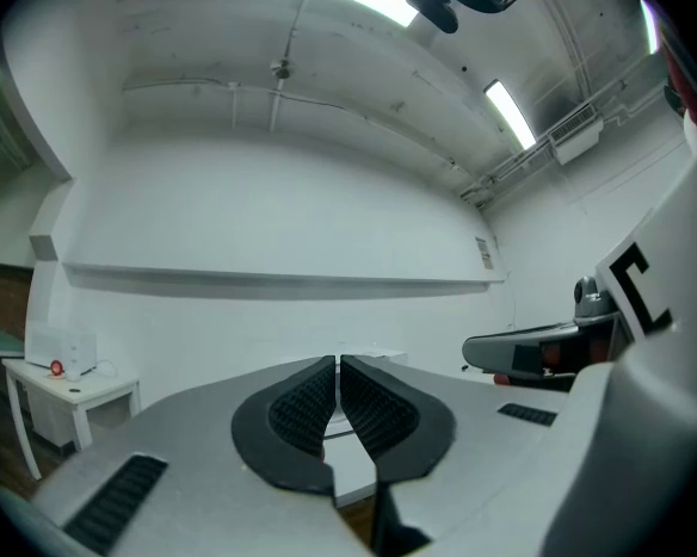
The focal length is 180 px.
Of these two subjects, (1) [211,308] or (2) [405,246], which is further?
(2) [405,246]

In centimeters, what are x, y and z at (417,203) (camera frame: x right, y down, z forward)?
(87.0, -93.2, 208.2)

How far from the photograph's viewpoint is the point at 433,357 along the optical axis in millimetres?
1736

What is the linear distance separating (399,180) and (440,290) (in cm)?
145.7

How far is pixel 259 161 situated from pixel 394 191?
1475 mm

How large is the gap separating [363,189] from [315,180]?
0.51m

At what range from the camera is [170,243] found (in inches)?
33.22

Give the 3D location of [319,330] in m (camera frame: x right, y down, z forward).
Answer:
(-0.214, 0.394, 1.307)

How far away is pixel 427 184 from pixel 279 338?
9.036 feet

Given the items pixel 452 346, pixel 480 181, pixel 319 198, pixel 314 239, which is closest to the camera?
pixel 314 239

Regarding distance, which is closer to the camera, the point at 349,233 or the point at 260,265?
the point at 260,265

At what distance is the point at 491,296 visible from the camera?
2.64 m

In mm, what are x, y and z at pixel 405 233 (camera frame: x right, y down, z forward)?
(593, -467, 1802)

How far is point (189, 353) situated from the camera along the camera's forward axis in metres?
0.88

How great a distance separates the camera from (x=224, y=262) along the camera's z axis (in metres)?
0.99

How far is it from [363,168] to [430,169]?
1196mm

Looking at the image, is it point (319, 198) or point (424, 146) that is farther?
point (424, 146)

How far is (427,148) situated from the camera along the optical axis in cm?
181.6

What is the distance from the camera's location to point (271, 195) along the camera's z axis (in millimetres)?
1255

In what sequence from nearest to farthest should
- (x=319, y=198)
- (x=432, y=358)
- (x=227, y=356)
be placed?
1. (x=227, y=356)
2. (x=319, y=198)
3. (x=432, y=358)

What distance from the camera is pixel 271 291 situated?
1.23 metres

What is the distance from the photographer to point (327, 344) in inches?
51.51

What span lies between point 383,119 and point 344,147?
583 millimetres
